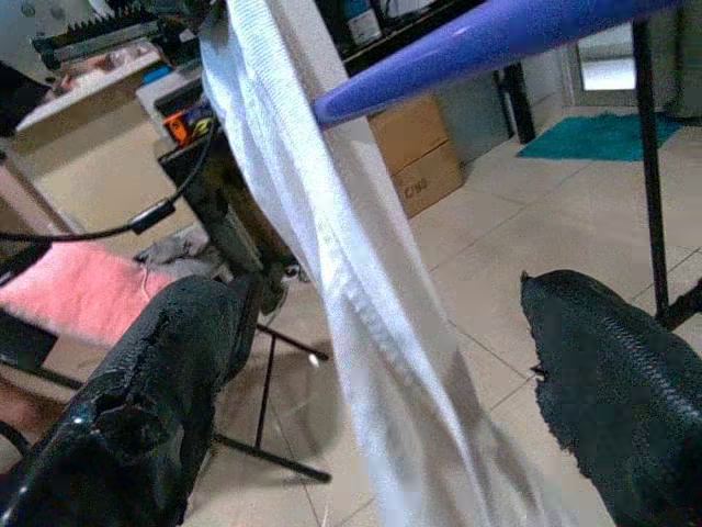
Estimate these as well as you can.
Compute the depth of point x=312, y=449 in camera coordinates. Measure in centimetres. It's roughly 108.7 centimeters from the lens.
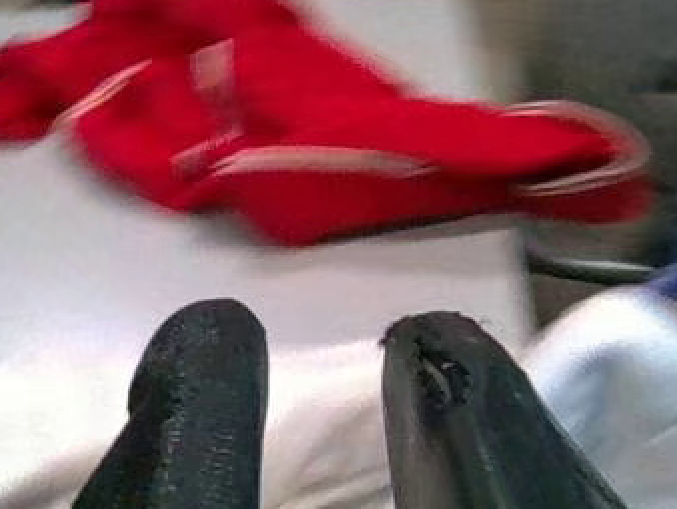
Compute the depth of point x=185, y=473 in camera coordinates. Measure in centimetres. It's roughly 6.3 centimeters from the lens.
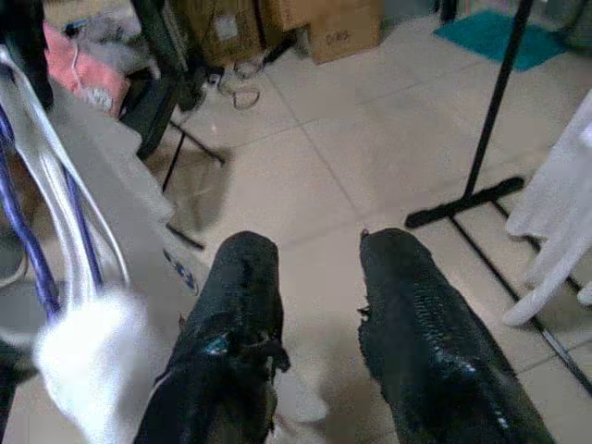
Compute the depth of point x=488, y=300 in camera coordinates. Measure in centimetres. It's roughly 90.7 centimeters from the lens.
